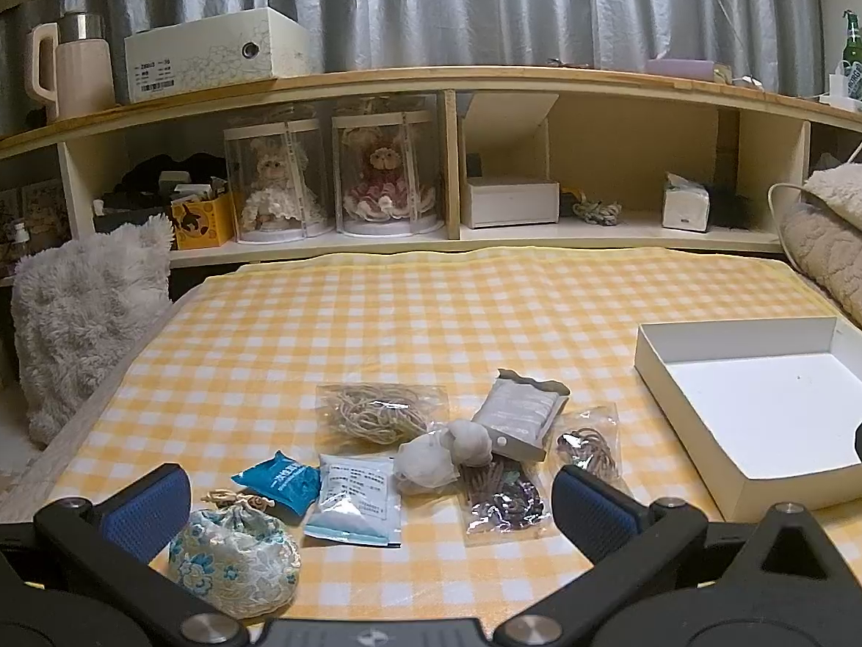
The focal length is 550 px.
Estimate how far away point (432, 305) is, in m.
0.716
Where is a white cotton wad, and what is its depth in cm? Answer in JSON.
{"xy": [468, 440], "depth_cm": 41.3}
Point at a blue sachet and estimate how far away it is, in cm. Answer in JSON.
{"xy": [284, 479], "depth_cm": 40.8}
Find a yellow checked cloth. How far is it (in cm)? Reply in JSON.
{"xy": [219, 394], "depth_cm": 54.7}
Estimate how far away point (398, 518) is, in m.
0.391
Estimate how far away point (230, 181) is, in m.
0.958
